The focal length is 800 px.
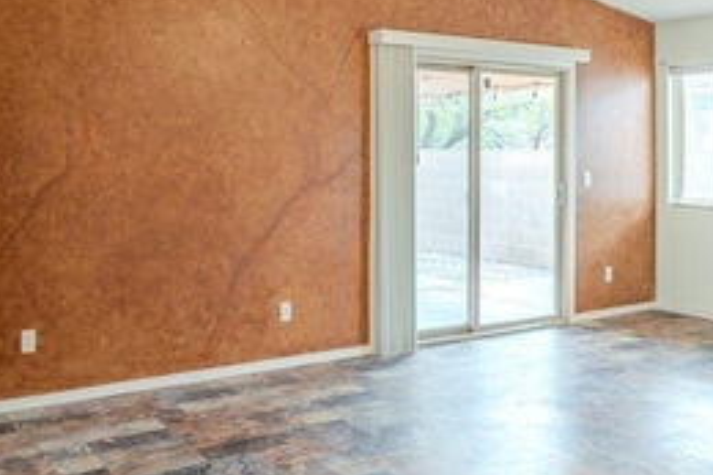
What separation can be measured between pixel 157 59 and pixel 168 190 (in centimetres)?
80

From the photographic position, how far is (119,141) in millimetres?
4631

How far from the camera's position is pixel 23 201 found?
4355mm

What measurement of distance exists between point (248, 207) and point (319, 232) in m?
0.58

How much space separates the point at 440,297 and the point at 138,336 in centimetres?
241

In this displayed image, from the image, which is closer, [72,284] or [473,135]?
[72,284]

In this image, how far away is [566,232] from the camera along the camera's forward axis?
674 cm

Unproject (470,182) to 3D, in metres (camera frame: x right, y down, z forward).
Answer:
(0.86, -0.45, 6.17)

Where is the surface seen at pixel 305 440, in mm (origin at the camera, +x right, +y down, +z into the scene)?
(-265, 993, 4136)

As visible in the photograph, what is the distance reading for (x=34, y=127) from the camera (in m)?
4.34

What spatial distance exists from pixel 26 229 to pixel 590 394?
3.43m

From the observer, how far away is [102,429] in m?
4.23

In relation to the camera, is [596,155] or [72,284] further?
[596,155]

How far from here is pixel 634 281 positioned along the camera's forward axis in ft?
24.2

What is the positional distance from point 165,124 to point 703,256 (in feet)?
15.9

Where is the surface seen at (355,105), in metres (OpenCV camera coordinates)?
(-0.02, -0.94, 5.54)

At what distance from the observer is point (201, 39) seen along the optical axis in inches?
191

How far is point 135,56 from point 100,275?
1309mm

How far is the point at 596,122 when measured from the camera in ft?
22.6

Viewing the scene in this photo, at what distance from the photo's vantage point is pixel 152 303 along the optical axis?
484cm
